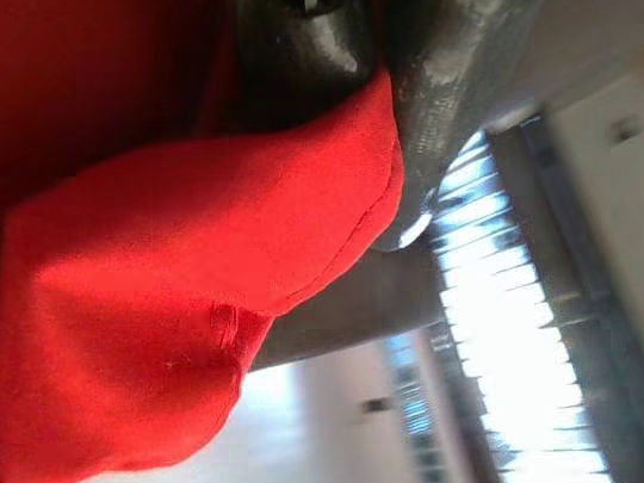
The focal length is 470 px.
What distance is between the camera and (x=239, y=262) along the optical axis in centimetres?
6.1

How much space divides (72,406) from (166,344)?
0.016 meters

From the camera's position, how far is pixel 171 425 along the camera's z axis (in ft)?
0.242

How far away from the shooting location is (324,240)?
63 millimetres

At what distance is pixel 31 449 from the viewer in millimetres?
70

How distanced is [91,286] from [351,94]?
0.137 ft

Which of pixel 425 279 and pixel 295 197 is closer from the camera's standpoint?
pixel 295 197

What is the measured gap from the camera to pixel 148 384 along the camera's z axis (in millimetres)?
72

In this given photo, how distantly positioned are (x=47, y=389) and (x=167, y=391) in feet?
0.056

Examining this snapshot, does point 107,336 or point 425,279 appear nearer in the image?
point 107,336

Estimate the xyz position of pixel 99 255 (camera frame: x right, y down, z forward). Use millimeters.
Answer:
(-28, 2, 59)

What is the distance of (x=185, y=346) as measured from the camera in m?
0.073

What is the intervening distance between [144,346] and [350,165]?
40 mm

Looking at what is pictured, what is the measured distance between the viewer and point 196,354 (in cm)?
7.4

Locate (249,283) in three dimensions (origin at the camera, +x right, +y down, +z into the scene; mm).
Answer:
(-10, 6, 64)

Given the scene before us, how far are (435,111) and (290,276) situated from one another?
0.029 metres

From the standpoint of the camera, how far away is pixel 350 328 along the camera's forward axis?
839 millimetres

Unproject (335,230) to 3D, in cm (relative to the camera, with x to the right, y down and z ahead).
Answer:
(0.2, -0.1, 6.4)

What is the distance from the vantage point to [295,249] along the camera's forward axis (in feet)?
0.204

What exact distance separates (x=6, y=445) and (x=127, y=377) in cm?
2.2
